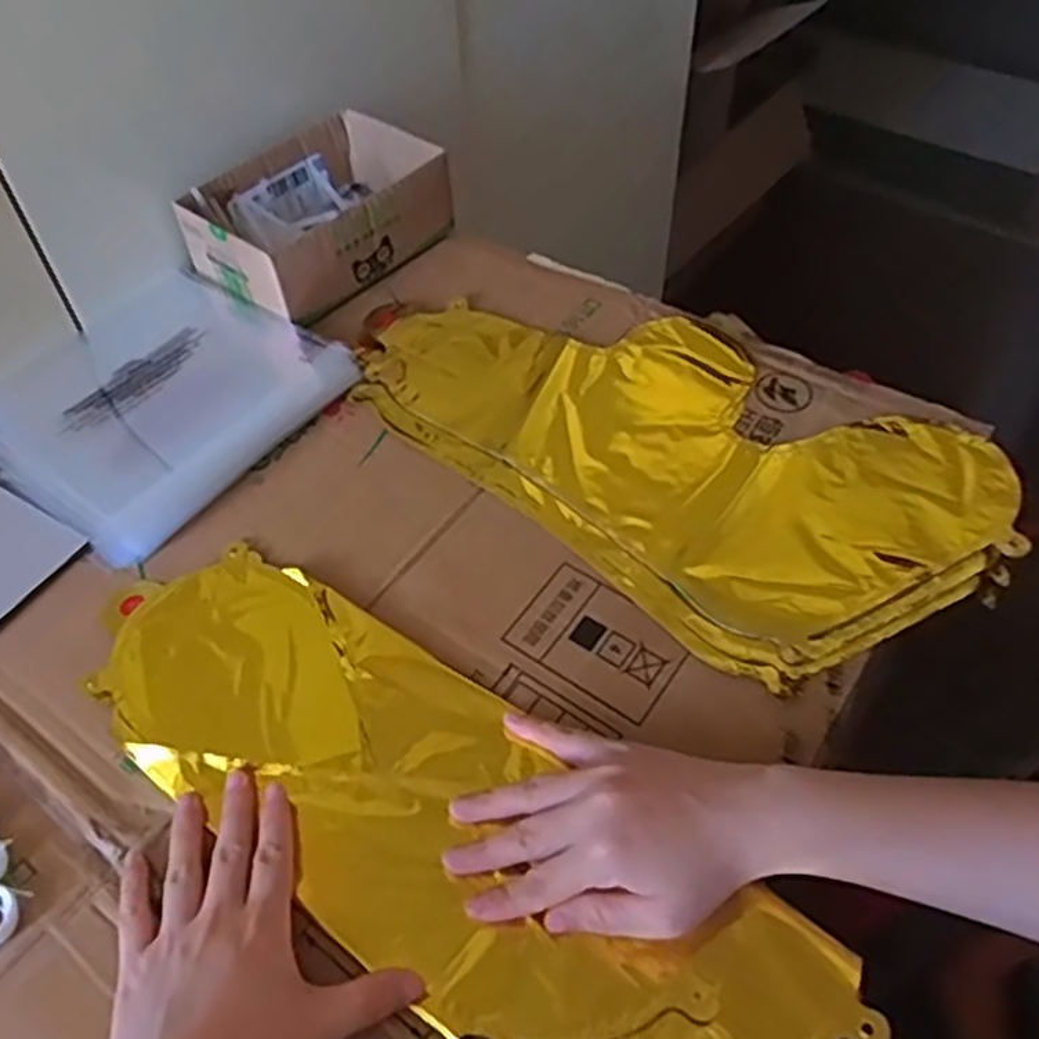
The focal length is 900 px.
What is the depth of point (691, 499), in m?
0.587
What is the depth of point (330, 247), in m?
0.703
